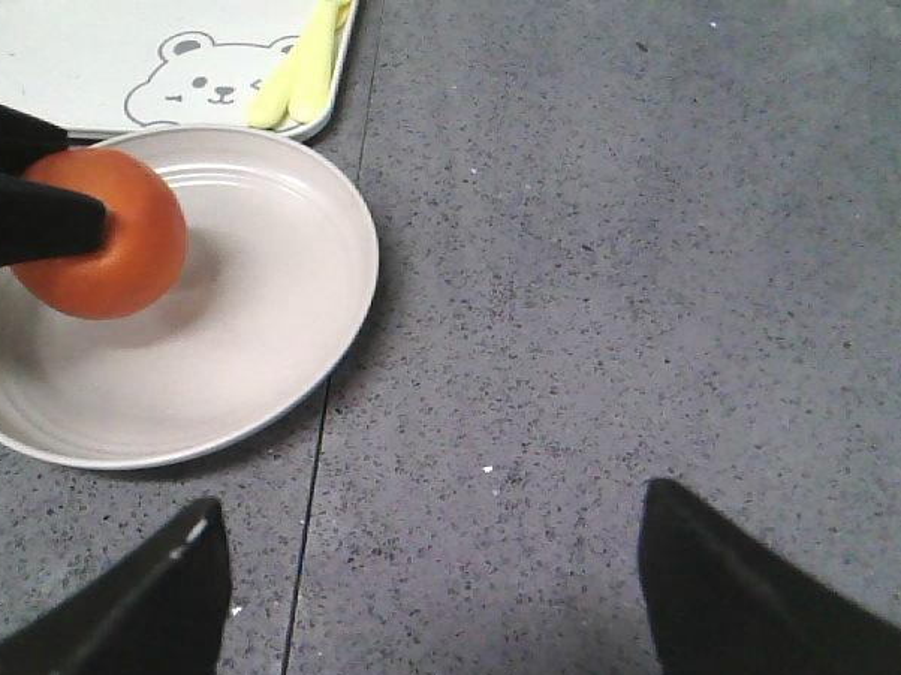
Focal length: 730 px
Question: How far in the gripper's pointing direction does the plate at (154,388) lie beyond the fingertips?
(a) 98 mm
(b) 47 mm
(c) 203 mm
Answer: (c) 203 mm

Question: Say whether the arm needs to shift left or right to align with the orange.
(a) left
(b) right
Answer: (a) left

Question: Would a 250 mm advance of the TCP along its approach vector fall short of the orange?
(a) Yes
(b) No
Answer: (b) No

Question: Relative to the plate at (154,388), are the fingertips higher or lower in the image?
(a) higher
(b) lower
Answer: (b) lower

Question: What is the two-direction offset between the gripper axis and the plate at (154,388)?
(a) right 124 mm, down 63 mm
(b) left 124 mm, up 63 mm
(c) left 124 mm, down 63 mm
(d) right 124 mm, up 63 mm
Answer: (c) left 124 mm, down 63 mm

